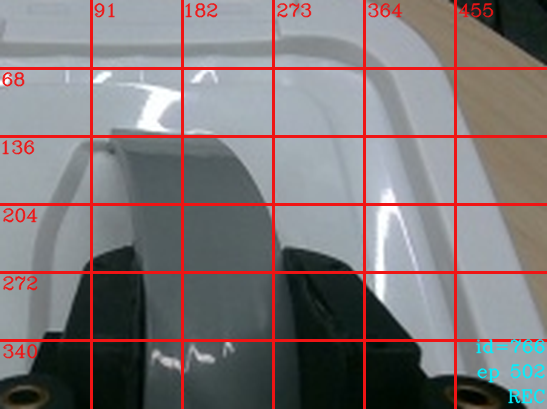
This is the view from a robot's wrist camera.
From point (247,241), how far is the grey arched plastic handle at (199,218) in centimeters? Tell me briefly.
roughly 0.8 cm
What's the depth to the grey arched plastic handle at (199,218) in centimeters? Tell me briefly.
Approximately 9.2 cm.
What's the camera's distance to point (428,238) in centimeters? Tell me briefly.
Depth: 16.0 cm.
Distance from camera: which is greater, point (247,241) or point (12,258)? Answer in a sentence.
Point (12,258) lies farther out.
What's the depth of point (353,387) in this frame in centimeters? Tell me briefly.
Maybe 7.3 cm.
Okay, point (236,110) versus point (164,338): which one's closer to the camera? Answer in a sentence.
The nearer one is point (164,338).
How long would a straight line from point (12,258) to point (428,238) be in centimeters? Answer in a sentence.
The distance is about 9.9 cm.
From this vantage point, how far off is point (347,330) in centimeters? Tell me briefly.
7.7 cm, roughly.
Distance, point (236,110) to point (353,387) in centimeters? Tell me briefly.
Estimated: 11.4 cm.
